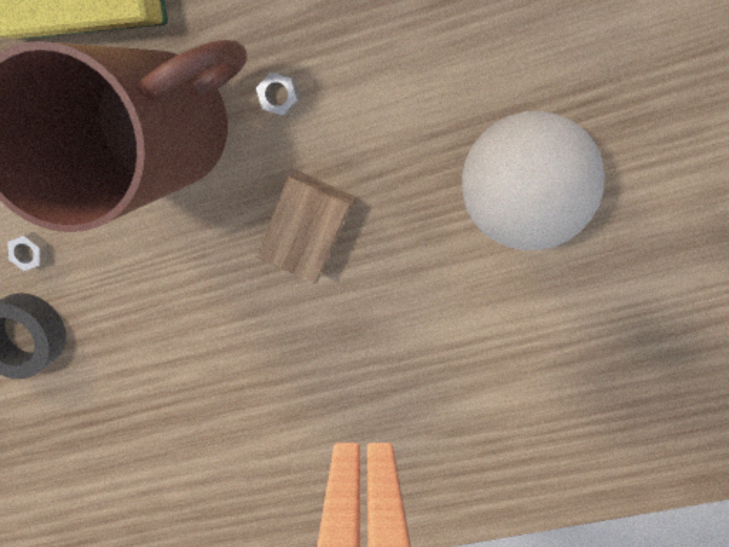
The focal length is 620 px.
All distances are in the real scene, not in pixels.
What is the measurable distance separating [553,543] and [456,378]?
3.129 feet

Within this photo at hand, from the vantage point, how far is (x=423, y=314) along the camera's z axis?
36.6 cm

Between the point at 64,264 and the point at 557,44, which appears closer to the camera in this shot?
the point at 557,44

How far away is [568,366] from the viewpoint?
36.6 cm

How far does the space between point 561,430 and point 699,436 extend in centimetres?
8.0

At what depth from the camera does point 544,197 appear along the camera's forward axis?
10.70 inches

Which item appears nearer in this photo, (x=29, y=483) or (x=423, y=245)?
(x=423, y=245)

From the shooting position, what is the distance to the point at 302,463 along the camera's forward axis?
1.336ft

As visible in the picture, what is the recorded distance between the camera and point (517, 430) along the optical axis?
0.383 m

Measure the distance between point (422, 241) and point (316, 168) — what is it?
7.2cm

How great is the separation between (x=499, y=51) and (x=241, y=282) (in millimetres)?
193

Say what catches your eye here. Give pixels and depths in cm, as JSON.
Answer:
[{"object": "mug", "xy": [93, 134], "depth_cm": 34.0}, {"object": "block", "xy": [305, 225], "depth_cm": 33.3}, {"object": "ball", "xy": [533, 180], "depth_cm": 27.1}, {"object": "nut", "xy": [266, 97], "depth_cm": 33.0}]

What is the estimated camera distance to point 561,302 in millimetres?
355

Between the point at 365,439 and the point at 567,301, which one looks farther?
the point at 365,439

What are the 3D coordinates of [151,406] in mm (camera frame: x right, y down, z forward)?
(-139, 87, 407)

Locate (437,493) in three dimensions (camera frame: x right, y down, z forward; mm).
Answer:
(47, 142, 403)

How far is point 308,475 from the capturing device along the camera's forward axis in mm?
410

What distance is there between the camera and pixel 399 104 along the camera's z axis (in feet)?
1.087
